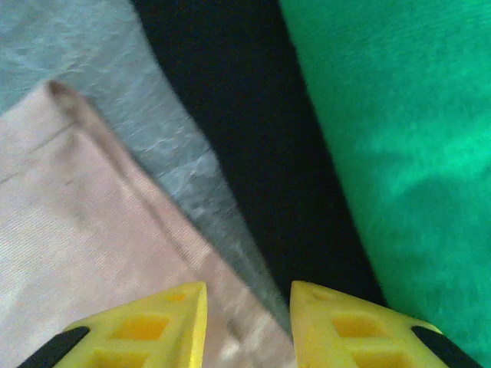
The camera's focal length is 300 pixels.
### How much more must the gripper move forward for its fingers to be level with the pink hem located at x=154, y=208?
About 2.1 cm, forward only.

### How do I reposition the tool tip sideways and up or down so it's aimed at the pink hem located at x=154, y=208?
3.3 cm to the left and 1.9 cm up.

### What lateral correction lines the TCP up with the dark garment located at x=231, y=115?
Roughly 0.6 cm to the left.

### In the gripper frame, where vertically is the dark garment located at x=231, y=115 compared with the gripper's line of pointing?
Go 4.8 cm up.

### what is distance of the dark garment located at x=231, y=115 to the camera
The depth is 10.3 cm.

